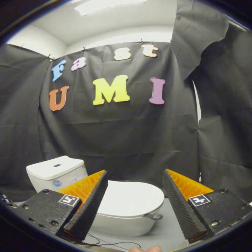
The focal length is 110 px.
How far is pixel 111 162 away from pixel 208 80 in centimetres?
124.8

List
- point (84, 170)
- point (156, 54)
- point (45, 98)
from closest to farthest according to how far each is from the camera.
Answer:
point (84, 170), point (156, 54), point (45, 98)

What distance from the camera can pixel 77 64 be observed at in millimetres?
1159

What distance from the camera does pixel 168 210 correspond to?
57.3 centimetres

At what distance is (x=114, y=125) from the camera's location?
1.120m

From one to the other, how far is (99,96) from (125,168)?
0.913 m

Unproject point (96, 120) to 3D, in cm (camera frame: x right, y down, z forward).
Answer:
(-31.1, -6.0, 114.2)

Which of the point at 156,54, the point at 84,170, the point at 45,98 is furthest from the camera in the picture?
the point at 45,98

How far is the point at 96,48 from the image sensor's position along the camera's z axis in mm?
1139

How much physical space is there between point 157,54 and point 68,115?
4.221 feet

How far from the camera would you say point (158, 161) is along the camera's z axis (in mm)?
1072

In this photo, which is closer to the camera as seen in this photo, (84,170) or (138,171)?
(84,170)

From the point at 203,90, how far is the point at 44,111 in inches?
68.30

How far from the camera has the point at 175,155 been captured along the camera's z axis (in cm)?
98.6

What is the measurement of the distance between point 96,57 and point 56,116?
0.960 metres

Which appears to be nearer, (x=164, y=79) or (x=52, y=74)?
(x=164, y=79)

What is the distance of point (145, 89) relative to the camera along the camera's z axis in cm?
105.2

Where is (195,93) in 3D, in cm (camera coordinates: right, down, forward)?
(60.2, -33.4, 81.7)

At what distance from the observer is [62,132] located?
1.195 metres

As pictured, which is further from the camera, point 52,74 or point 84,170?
point 52,74

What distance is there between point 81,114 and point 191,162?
4.068ft

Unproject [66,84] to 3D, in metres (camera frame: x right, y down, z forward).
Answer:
(-0.762, -0.594, 1.185)

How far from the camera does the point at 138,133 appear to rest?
1097 mm
